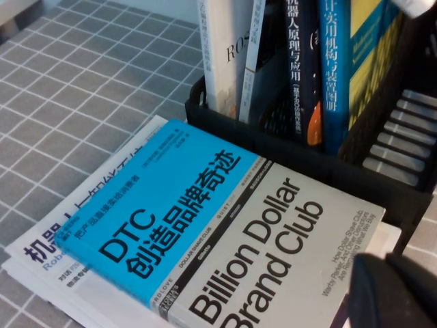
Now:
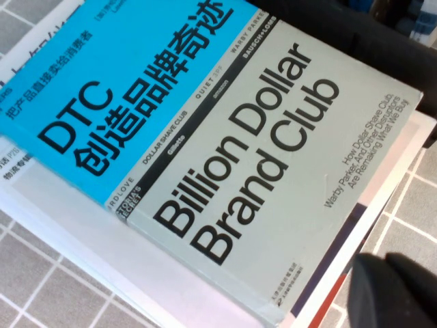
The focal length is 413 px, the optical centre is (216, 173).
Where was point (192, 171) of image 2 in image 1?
[217, 272]
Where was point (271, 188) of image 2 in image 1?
[279, 282]
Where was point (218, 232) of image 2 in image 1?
[241, 319]
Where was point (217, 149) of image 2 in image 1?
[235, 255]
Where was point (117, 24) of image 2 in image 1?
[157, 169]
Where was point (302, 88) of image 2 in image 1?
[296, 208]
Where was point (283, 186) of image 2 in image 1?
[289, 280]
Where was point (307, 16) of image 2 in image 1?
[294, 159]
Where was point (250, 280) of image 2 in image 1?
out of view
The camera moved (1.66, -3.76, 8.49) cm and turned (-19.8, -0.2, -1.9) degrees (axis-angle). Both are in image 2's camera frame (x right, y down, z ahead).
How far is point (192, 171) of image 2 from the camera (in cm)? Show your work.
Match in image 1: (217, 272)
Lens distortion: small
Without the rotation = (217, 272) rotated by (19.8, 0.2, 1.9) degrees = (218, 127)
Parallax in y = 127 - 171 = -44 px
Pixels from centre = 127 - 173 = -46 px
Depth = (focal length * move down - pixels from centre * move ahead) / parallax = (413 * (-3.76) - (-46) * 8.49) / (-44) = (-1552.88 - (-390.54)) / (-44) = -1162.34 / (-44) = 26.4 cm
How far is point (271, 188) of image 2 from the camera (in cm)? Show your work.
Match in image 1: (279, 282)
Lens distortion: small
Without the rotation = (279, 282) rotated by (19.8, 0.2, 1.9) degrees = (277, 139)
Parallax in y = 139 - 188 = -49 px
Pixels from centre = 139 - 173 = -34 px
Depth = (focal length * move down - pixels from centre * move ahead) / parallax = (413 * (-3.76) - (-34) * 8.49) / (-49) = (-1552.88 - (-288.66)) / (-49) = -1264.22 / (-49) = 25.8 cm
